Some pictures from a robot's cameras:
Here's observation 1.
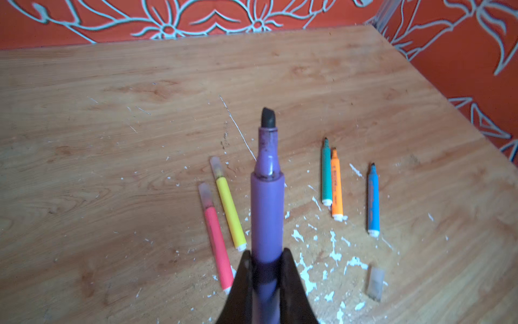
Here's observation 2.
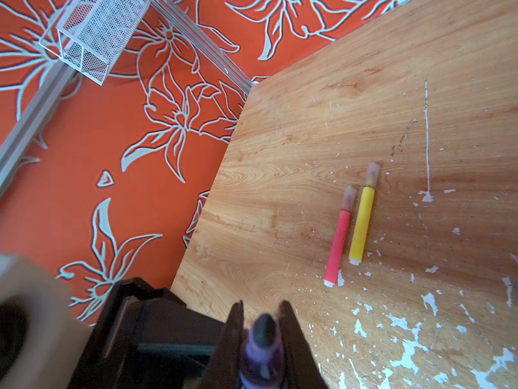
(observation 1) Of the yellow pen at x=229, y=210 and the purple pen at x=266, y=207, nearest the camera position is the purple pen.
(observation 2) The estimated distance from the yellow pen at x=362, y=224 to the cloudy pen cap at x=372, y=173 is 3 in.
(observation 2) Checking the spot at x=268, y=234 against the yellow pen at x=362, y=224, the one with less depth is the yellow pen at x=362, y=224.
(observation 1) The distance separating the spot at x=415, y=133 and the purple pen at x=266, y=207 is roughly 18 in.
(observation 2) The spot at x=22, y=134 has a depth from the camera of 18 in.
